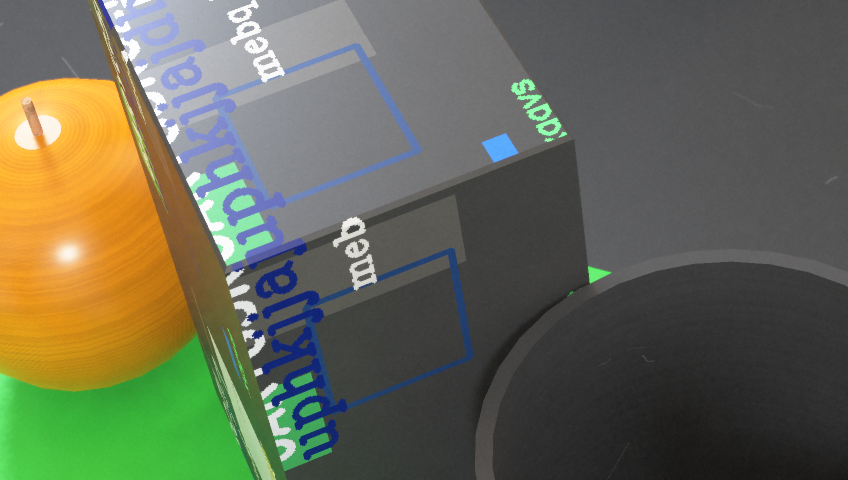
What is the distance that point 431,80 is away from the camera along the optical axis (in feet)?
1.210

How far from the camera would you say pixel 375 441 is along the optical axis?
1.284 ft

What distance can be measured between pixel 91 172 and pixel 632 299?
0.492 feet

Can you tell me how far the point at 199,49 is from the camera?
382 millimetres

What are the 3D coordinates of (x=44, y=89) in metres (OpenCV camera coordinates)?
(-0.089, -0.035, 0.501)

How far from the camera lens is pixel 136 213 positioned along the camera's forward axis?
481mm

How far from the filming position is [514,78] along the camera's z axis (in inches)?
14.43

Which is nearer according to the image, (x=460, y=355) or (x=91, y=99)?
(x=460, y=355)

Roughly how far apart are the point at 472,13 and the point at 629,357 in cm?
7.1

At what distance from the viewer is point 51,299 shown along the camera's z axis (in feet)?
1.570

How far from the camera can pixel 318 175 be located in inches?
14.06

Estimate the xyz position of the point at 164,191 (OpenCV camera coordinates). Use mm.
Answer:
(-51, -9, 417)

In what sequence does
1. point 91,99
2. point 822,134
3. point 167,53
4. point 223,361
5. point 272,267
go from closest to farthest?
point 272,267 → point 167,53 → point 223,361 → point 91,99 → point 822,134

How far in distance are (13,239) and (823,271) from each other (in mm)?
191

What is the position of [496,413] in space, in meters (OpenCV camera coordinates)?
(0.012, 0.030, 0.365)

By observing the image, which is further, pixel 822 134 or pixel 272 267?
pixel 822 134

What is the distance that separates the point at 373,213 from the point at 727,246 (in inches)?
46.16

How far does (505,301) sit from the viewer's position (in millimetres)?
378

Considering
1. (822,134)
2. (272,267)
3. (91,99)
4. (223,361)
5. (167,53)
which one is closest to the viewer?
(272,267)

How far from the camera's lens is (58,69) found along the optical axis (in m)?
1.715

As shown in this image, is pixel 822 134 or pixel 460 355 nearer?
pixel 460 355

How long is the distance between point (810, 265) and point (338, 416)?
0.290 feet

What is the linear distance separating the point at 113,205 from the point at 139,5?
0.096 m
